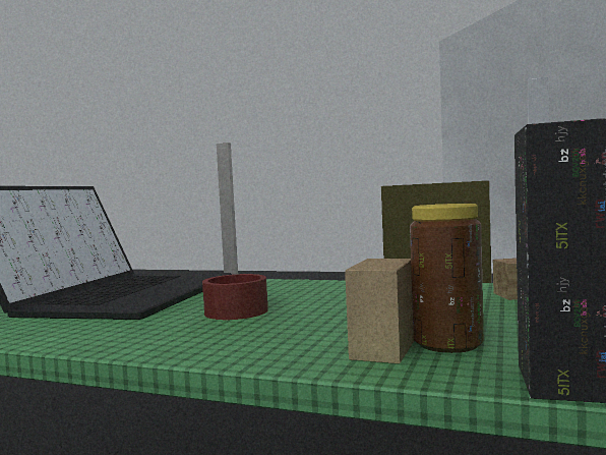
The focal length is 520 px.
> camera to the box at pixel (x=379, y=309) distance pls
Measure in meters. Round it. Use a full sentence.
The box at pixel (x=379, y=309) sits 0.49 m from the camera.
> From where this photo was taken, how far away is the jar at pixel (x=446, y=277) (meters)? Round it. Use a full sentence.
The z-distance from the camera to the jar at pixel (x=446, y=277) is 0.50 m.
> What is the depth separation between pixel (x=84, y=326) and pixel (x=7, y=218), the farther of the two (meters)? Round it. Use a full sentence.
From the viewpoint, pixel (x=7, y=218) is farther than pixel (x=84, y=326) by approximately 0.16 m.
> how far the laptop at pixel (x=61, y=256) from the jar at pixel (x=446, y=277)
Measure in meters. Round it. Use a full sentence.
Measured in 3D, the distance from the laptop at pixel (x=61, y=256) to the jar at pixel (x=446, y=277) is 0.72 m.
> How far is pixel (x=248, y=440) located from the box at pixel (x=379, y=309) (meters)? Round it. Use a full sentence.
As the crow flies, pixel (x=248, y=440) to the box at pixel (x=379, y=309) is 1.45 m.
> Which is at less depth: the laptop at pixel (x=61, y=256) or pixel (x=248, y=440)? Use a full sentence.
Depth-wise, of the laptop at pixel (x=61, y=256) and pixel (x=248, y=440), the nearer is the laptop at pixel (x=61, y=256).
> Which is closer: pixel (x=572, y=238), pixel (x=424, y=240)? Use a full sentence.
Depth-wise, of pixel (x=572, y=238) and pixel (x=424, y=240), the nearer is pixel (x=572, y=238).
